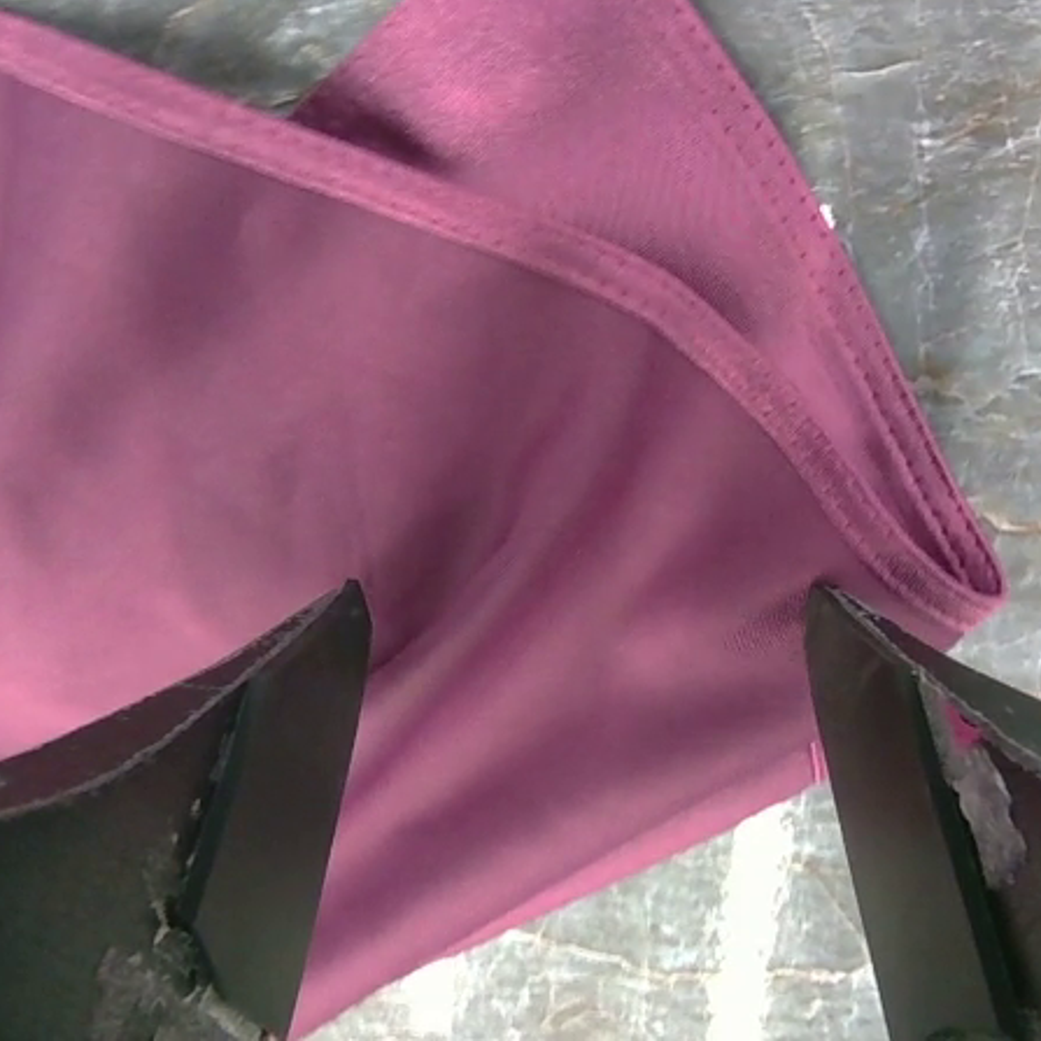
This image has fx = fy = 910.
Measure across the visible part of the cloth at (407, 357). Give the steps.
Actual size ≈ 17.5 cm
Edge pixels: (385, 24), (447, 951)
Size in the image = √((447 − 385)² + (951 − 24)²) = 929 px
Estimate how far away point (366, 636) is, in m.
0.150
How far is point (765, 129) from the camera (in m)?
0.138
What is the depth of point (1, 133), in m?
0.149
